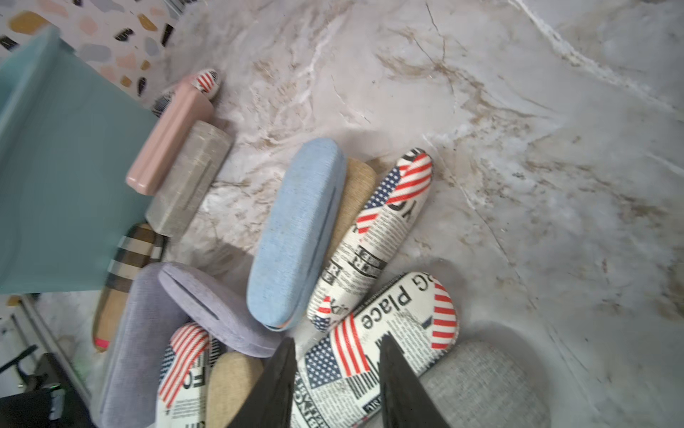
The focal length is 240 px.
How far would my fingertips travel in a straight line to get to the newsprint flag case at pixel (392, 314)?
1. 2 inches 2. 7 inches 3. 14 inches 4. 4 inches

4. 4 inches

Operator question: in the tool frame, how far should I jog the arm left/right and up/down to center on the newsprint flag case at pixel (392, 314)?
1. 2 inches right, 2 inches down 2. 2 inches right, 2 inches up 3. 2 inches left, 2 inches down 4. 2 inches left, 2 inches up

1. 2 inches right, 2 inches down

